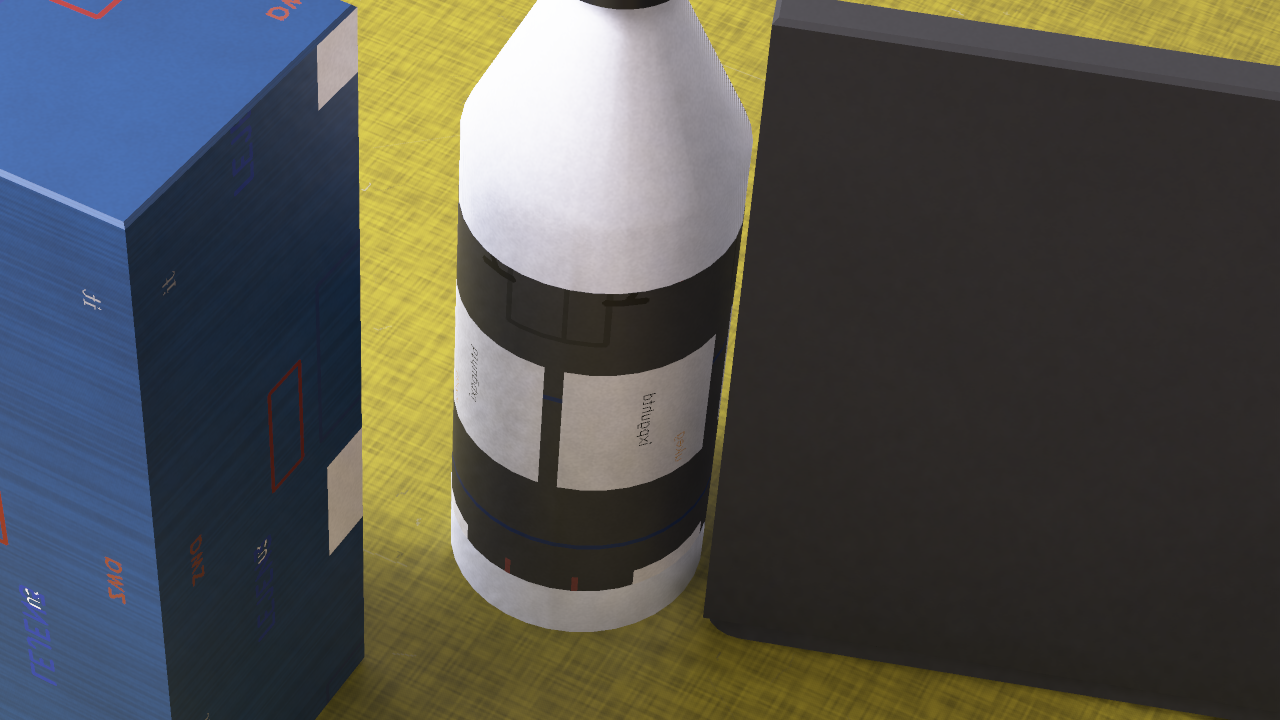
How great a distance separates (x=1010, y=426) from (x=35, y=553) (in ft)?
0.644

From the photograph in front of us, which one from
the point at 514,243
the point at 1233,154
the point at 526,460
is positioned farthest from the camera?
the point at 526,460

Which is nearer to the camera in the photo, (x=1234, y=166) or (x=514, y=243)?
(x=1234, y=166)

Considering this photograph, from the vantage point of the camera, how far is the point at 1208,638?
590mm

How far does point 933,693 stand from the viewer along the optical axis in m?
0.618

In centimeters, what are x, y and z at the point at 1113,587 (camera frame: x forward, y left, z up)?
(57.9, -10.4, -5.0)

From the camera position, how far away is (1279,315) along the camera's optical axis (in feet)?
1.622

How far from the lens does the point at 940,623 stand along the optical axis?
0.604m

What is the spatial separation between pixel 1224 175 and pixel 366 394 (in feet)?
0.903

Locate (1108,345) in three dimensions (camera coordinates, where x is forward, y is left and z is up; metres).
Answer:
(0.510, -0.091, 0.003)

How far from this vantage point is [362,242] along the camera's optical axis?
28.19 inches

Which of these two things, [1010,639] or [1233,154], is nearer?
[1233,154]

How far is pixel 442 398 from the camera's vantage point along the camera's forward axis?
0.676 meters

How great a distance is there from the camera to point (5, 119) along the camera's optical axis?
1.481 ft

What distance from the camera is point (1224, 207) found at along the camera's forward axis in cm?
47.2

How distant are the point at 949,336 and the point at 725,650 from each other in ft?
0.446

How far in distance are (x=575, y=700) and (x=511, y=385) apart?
83 millimetres

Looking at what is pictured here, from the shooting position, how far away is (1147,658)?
1.972 ft

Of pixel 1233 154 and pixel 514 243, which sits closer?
pixel 1233 154

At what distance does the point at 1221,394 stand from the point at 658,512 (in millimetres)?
142

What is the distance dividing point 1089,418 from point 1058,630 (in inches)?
3.29

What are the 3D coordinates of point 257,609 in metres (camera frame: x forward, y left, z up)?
(0.546, 0.079, -0.052)

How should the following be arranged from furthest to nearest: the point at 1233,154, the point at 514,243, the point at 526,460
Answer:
1. the point at 526,460
2. the point at 514,243
3. the point at 1233,154
